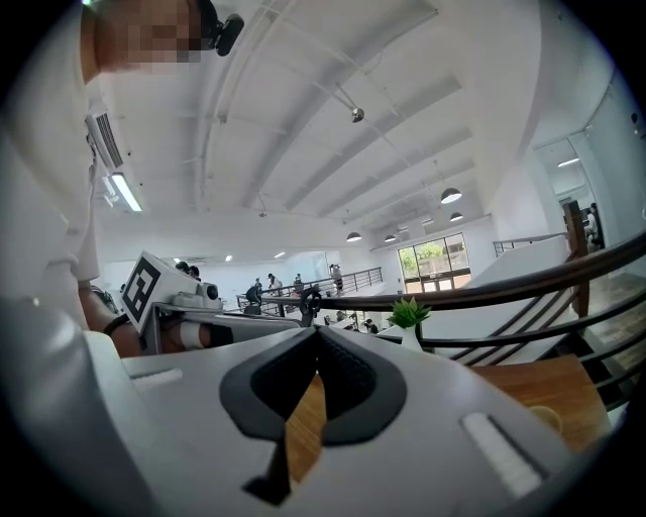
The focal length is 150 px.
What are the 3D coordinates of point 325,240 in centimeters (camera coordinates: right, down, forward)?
(23.8, -50.8, 604.5)

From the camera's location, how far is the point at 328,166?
11.804 feet

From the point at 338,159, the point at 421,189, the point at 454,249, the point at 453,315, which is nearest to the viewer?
the point at 453,315

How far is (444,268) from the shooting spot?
18.125 feet

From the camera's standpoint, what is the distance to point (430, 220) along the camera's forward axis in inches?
215.10

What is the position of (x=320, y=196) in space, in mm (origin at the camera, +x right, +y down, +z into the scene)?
(32, -1871, 4820)

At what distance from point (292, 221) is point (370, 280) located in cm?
437.2

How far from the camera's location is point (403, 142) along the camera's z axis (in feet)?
9.34

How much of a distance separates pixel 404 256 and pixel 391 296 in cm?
691.7

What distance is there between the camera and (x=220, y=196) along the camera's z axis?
357.0 centimetres

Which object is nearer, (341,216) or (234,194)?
(234,194)

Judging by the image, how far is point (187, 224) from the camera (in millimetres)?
3441

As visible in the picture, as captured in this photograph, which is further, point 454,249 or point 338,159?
point 454,249

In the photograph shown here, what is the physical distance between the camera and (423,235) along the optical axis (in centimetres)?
575.5

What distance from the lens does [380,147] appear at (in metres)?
3.04

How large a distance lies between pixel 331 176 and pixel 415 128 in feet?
7.65

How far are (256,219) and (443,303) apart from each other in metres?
5.02
